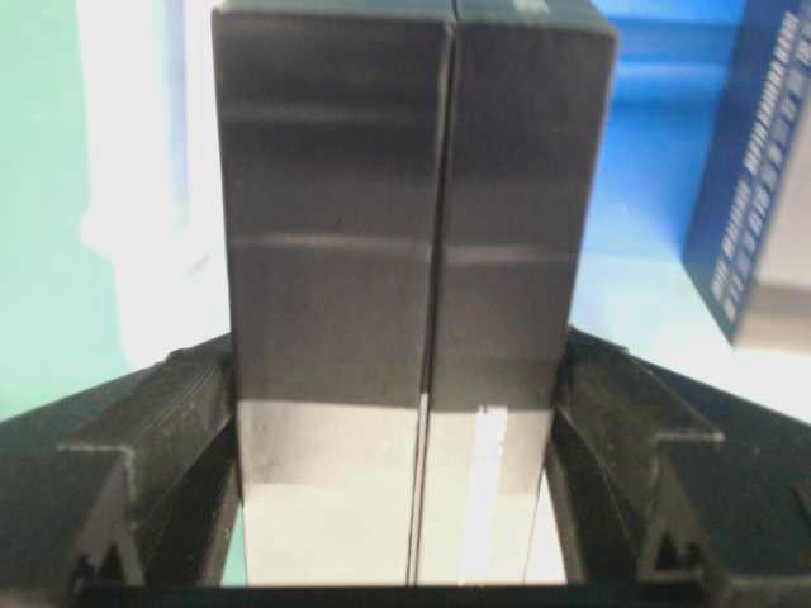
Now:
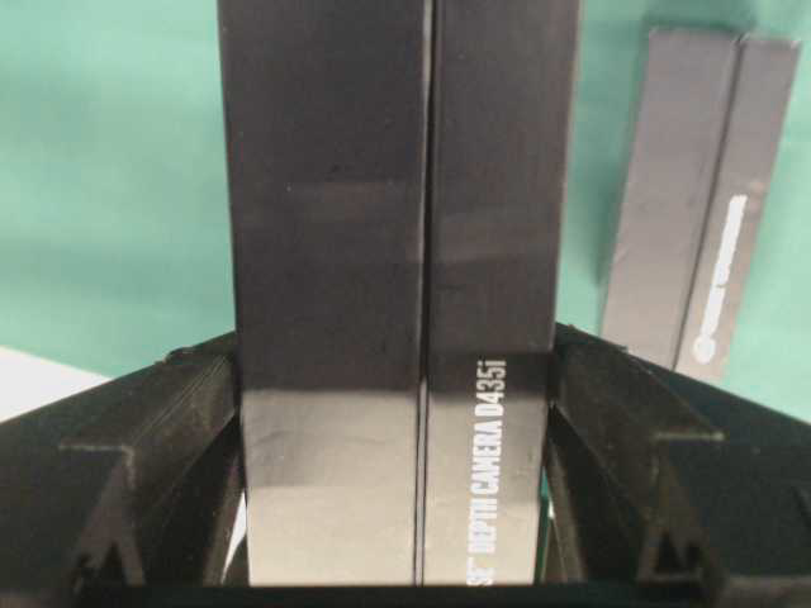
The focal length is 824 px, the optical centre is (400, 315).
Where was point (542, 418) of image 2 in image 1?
moved
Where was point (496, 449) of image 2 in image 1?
moved
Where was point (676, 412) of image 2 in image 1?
on the gripper
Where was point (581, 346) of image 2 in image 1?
on the gripper
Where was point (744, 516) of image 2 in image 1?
on the gripper
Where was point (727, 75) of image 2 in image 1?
hidden
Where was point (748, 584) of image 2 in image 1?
on the gripper
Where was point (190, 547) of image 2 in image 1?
on the gripper
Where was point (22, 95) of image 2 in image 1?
out of view
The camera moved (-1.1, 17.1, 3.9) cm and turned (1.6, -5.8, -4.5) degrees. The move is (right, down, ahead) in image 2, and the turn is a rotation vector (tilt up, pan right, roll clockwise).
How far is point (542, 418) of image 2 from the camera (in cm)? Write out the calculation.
Same point in image 1: it moved, so can't triangulate
Estimated depth ≈ 12.9 cm
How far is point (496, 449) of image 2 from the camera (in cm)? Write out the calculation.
Same point in image 1: it moved, so can't triangulate
Estimated depth ≈ 13.2 cm
